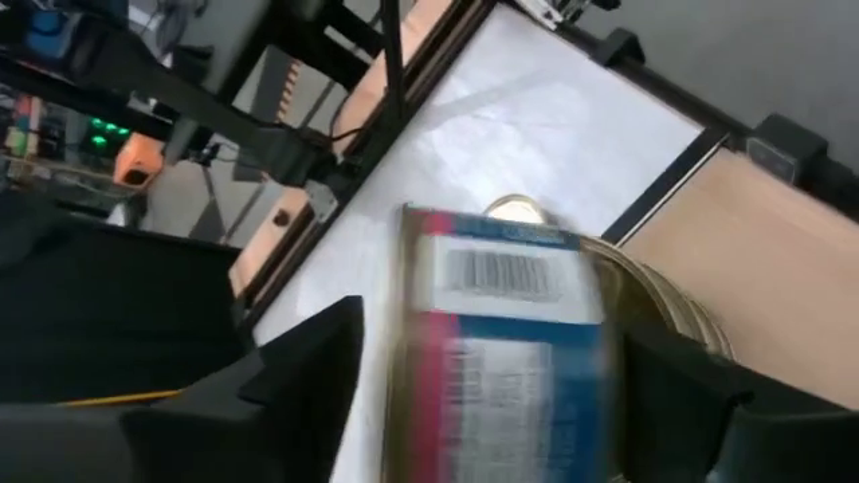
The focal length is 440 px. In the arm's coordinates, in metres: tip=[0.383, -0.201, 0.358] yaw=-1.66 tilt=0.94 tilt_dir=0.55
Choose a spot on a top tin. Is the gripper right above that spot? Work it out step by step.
Top tin: pixel (503, 334)
Spot straight below the gripper: (473, 321)
Error right in the picture ≈ 0.020 m
Error up in the picture ≈ -0.008 m
Picture right, in the arm's axes = (cos(yaw), sin(yaw)) = (cos(-1.66), sin(-1.66)) = (-0.089, -0.996)
Picture up, in the arm's axes = (-sin(yaw), cos(yaw)) = (0.996, -0.089)
Move = error right × picture right + error up × picture up = 0.020 × (-0.089, -0.996) + (-0.008) × (0.996, -0.089) = (-0.010, -0.019) m
Target = tip + move = (0.383, -0.201) + (-0.010, -0.019) = (0.373, -0.220) m
Length of the move = √((-0.010)² + (-0.019)²) = 0.021 m
Lined up (within 0.02 m)? 0.021 ≥ 0.02, so no
